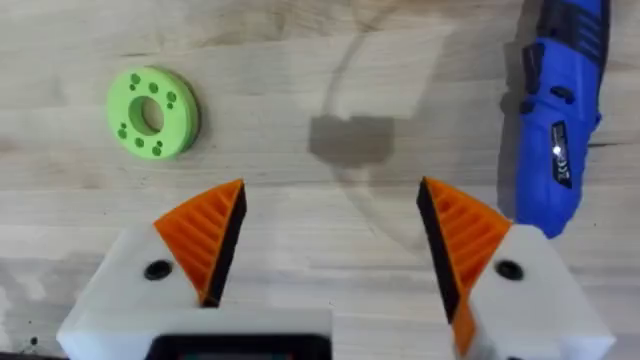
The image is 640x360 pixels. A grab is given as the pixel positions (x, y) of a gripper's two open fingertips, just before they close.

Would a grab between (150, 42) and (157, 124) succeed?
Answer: Yes

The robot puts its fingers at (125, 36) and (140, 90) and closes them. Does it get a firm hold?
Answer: No

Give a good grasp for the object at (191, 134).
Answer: [[140, 57], [157, 110]]

